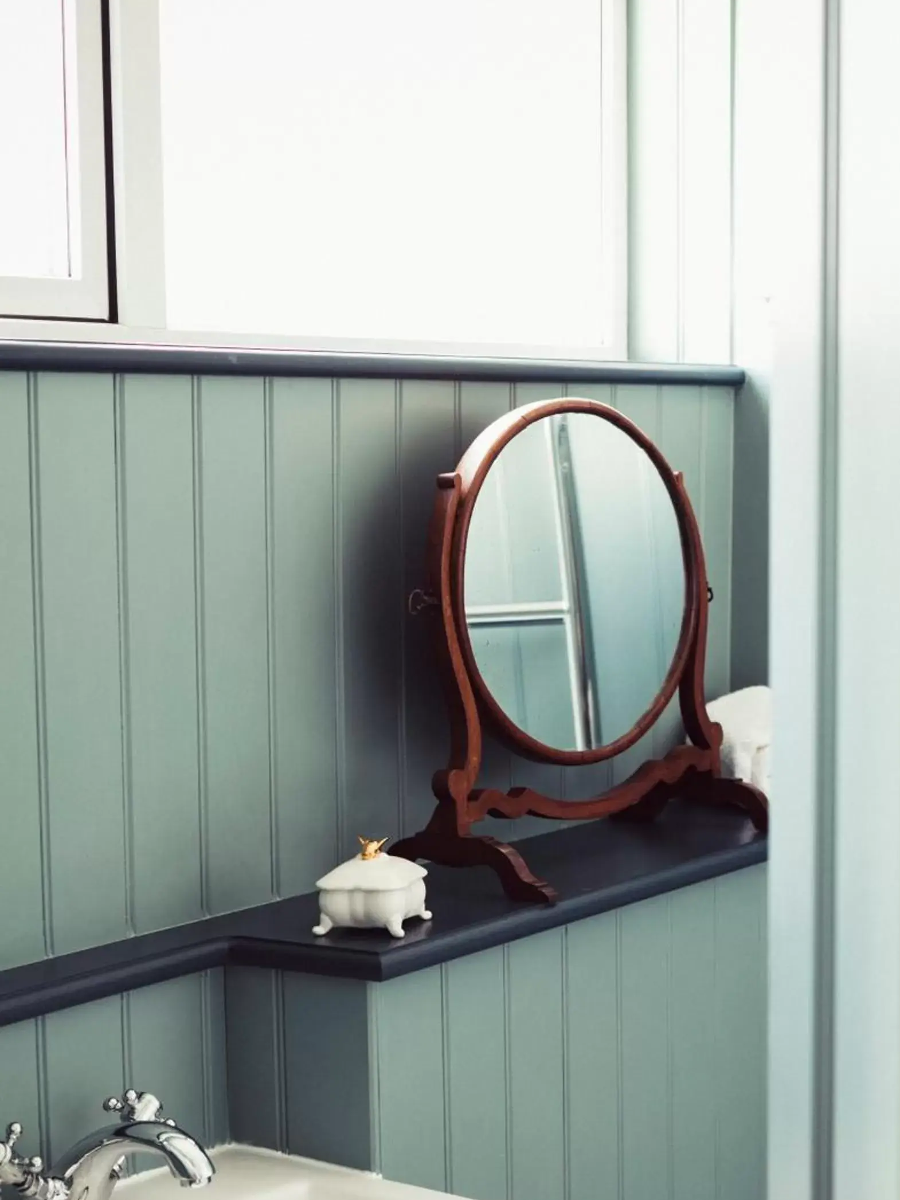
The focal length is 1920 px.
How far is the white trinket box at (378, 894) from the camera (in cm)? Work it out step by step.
Opposite edges: (316, 887), (426, 887)
Actual size ≈ 11.5 cm
Size in the image = 426 - 316 = 110 px
Depth = focal length · actual size / size in the image = 1920 · 11.5 / 110 = 200.7 cm
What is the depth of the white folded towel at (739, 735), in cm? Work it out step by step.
Opposite edges: (768, 686), (768, 798)
Actual size ≈ 15.8 cm
Size in the image = 798 - 686 = 112 px
Depth = focal length · actual size / size in the image = 1920 · 15.8 / 112 = 270.9 cm
